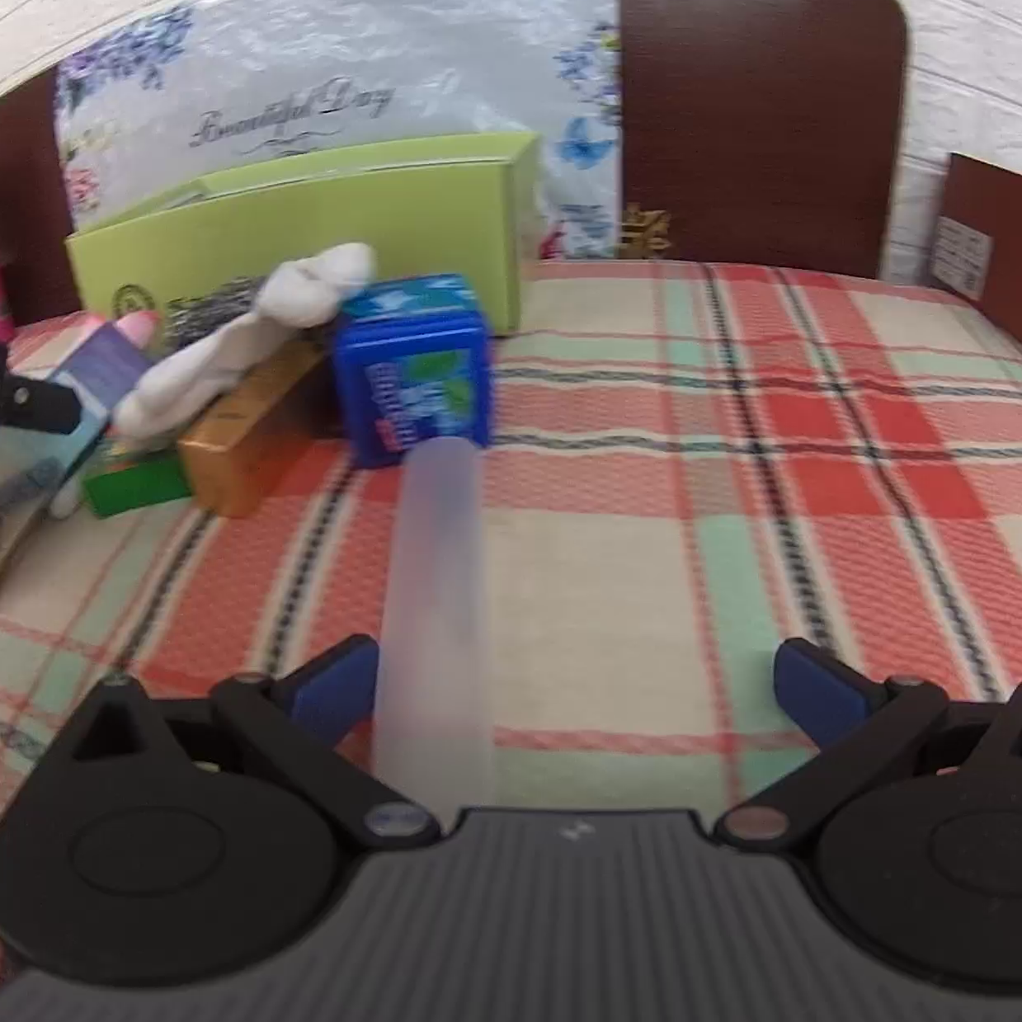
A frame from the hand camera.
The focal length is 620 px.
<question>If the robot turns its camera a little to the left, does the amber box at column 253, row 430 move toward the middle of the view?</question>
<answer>yes</answer>
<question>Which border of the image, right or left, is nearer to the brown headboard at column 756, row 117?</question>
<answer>right</answer>
